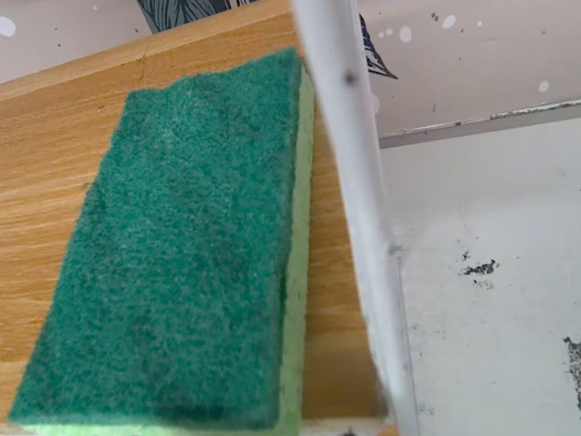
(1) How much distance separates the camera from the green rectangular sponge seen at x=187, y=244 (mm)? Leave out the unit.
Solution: 127
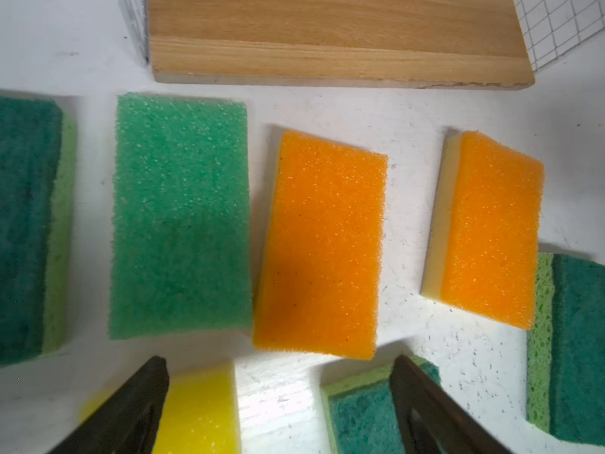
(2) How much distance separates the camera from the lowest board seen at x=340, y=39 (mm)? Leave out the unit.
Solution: 175
